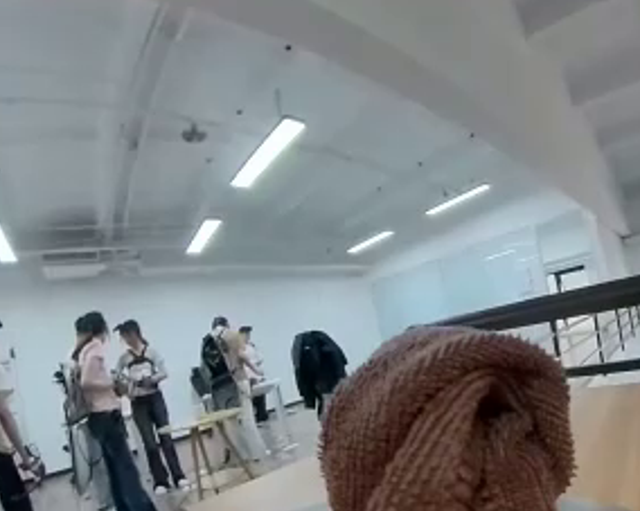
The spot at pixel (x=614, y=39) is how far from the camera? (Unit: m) 2.68
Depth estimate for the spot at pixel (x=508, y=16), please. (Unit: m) 2.77
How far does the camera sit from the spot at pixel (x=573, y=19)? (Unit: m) 2.61
